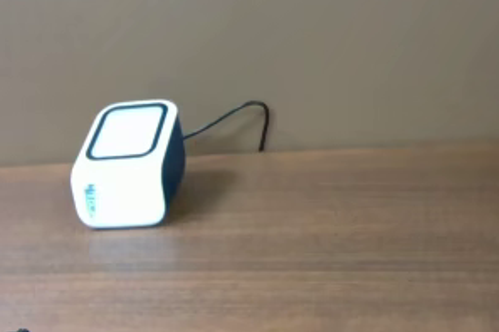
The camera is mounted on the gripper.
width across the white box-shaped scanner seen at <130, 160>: 10.4 cm
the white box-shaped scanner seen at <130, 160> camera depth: 50.4 cm
